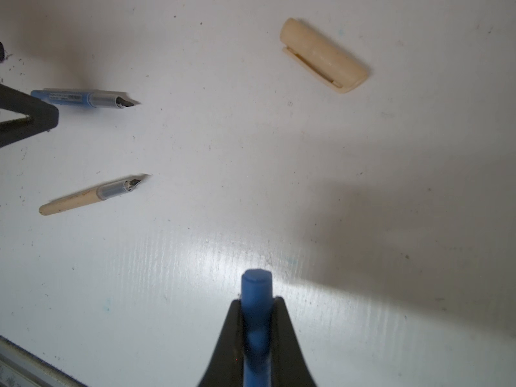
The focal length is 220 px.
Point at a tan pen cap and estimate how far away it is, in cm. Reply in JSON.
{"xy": [323, 53], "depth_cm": 12.8}
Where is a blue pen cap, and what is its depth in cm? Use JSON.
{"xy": [255, 284], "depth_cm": 8.0}
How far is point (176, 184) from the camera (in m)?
0.169
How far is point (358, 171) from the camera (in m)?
0.132
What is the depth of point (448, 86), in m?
0.118
